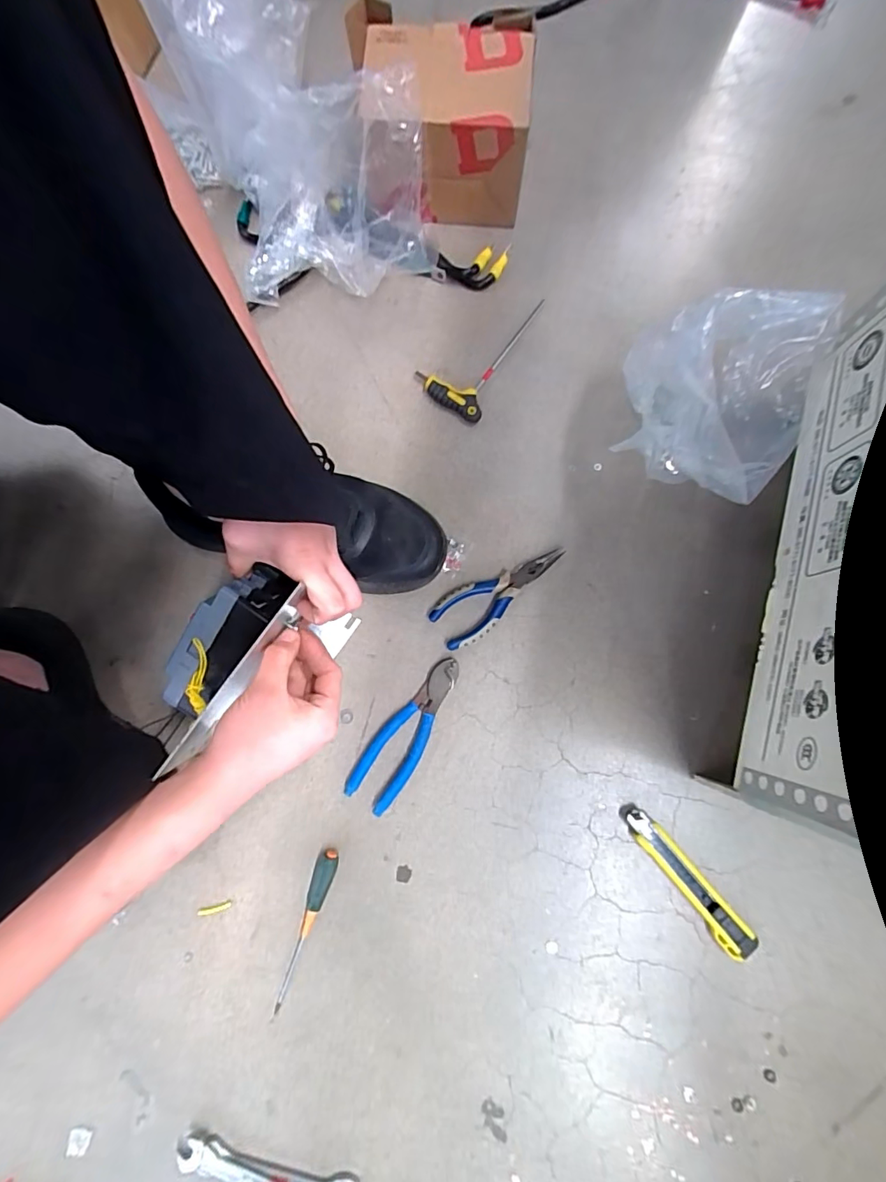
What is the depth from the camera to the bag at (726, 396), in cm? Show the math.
Edge pixels: (808, 292), (732, 503)
Real size across the view ≈ 21.8 cm
Size in pixels = √((808 - 732)² + (503 - 292)²) = 224 px
Focal length ≈ 490 px
Depth = focal length · real size / size in pixels = 490 · 21.8 / 224 = 47.7 cm
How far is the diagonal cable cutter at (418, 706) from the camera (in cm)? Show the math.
Edge pixels: (442, 658), (351, 796)
Real size across the view ≈ 16.8 cm
Size in pixels = √((442 - 351)² + (796 - 658)²) = 165 px
Depth = focal length · real size / size in pixels = 490 · 16.8 / 165 = 49.9 cm
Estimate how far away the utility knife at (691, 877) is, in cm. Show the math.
Edge pixels: (620, 806), (751, 956)
Real size across the view ≈ 19.0 cm
Size in pixels = √((751 - 620)² + (956 - 806)²) = 199 px
Depth = focal length · real size / size in pixels = 490 · 19.0 / 199 = 46.8 cm
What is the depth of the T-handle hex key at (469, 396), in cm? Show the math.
Edge pixels: (414, 376), (544, 302)
Real size across the view ≈ 17.2 cm
Size in pixels = √((544 - 414)² + (376 - 302)²) = 150 px
Depth = focal length · real size / size in pixels = 490 · 17.2 / 150 = 56.2 cm
